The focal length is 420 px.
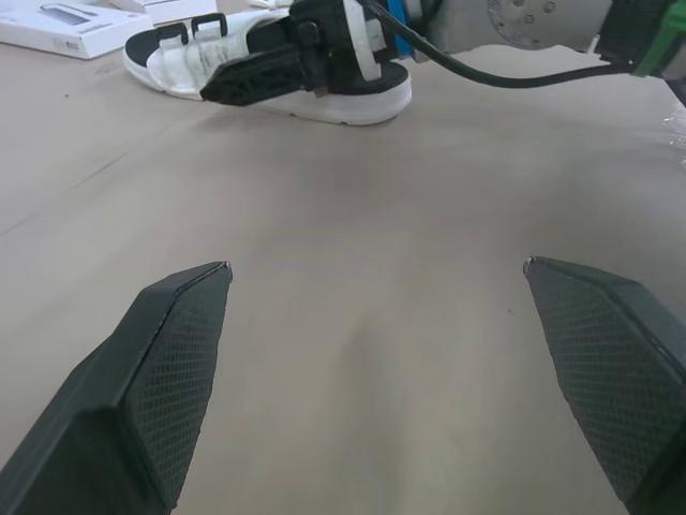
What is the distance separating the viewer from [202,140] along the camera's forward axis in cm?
27.2

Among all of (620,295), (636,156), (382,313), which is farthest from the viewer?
(636,156)

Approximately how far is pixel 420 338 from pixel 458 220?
0.078m

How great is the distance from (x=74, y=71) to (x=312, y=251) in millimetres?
323

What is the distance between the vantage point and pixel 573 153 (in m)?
0.267

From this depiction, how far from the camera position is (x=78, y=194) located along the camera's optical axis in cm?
22.6

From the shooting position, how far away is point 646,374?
0.061 metres

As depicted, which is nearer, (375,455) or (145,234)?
(375,455)

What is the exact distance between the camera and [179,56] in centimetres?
28.8

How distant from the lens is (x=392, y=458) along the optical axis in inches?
5.07

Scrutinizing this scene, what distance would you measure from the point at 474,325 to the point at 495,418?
1.53 inches

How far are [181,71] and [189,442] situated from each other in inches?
11.33

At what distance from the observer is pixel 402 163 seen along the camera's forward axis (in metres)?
0.255

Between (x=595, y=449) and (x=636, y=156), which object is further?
(x=636, y=156)

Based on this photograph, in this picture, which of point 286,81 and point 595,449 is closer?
point 595,449

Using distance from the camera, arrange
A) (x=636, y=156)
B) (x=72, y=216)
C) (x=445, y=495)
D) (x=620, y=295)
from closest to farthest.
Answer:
(x=620, y=295)
(x=445, y=495)
(x=72, y=216)
(x=636, y=156)

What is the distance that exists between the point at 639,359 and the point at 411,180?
18.9cm

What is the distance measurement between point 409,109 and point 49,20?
13.75 inches

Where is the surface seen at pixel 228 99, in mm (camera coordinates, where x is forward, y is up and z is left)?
(258, 98, 72)

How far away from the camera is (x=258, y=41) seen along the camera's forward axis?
0.256 m

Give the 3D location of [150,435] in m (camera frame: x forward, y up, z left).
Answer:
(0.060, -0.026, 0.028)

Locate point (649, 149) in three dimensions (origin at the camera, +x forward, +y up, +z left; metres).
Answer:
(0.274, 0.071, -0.200)

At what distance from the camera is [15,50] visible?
1.314 ft
